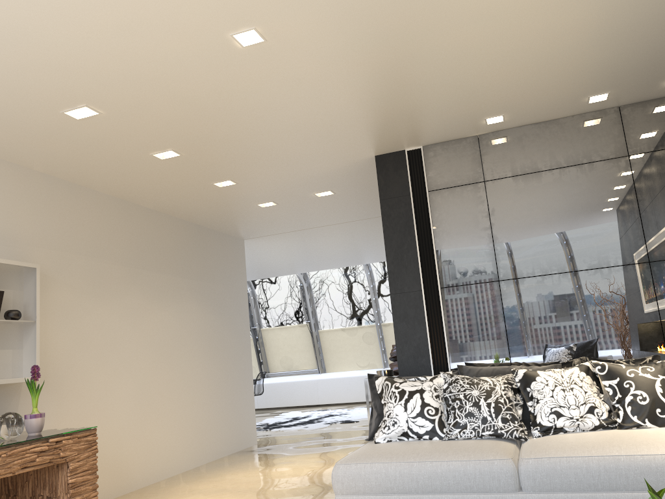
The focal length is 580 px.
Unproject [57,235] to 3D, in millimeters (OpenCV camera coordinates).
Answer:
(-2437, -124, 5103)

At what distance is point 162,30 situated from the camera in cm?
311

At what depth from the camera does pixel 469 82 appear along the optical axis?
4.07 m

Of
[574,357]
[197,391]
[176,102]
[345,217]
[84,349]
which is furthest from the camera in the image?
[345,217]

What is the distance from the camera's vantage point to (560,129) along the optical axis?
4.88 metres

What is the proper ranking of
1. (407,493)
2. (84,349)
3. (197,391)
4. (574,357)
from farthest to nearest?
1. (197,391)
2. (84,349)
3. (574,357)
4. (407,493)

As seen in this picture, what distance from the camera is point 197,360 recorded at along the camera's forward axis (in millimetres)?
6887

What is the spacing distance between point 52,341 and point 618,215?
4.80 metres

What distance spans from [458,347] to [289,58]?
2.77m

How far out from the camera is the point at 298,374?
45.3ft

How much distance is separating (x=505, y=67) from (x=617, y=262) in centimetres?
186

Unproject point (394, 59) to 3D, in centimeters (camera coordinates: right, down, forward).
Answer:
(39, -120, 365)

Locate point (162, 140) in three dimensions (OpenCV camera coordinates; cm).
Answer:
(-135, -87, 458)

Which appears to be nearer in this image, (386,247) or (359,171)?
(386,247)

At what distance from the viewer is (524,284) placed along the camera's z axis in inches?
189

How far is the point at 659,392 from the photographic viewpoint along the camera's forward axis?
3.77 metres

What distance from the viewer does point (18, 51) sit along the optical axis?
10.5 ft

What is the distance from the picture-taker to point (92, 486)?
4049 mm

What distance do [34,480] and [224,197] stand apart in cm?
328

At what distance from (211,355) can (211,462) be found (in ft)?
4.13

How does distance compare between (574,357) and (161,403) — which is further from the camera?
(161,403)

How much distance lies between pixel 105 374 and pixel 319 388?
27.0 ft

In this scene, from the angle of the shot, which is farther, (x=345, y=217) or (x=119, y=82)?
(x=345, y=217)
